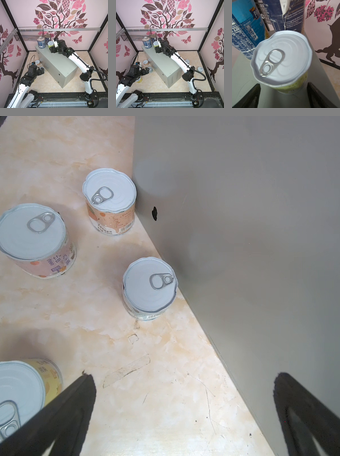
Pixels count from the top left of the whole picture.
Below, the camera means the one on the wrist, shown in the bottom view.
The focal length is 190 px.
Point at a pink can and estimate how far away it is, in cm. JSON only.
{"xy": [31, 234], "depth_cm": 23.2}
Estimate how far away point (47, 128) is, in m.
0.352
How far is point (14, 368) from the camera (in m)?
0.190
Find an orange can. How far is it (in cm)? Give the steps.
Pixel: (111, 195)
Edge pixels: (86, 202), (134, 202)
Apparent size = 134 - 86 = 48 px
True size ≈ 6.7 cm
Depth = focal length * true size / apparent size = 190 * 6.7 / 48 = 26.5 cm
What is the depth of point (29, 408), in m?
0.184
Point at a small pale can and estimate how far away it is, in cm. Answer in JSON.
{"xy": [149, 283], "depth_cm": 25.6}
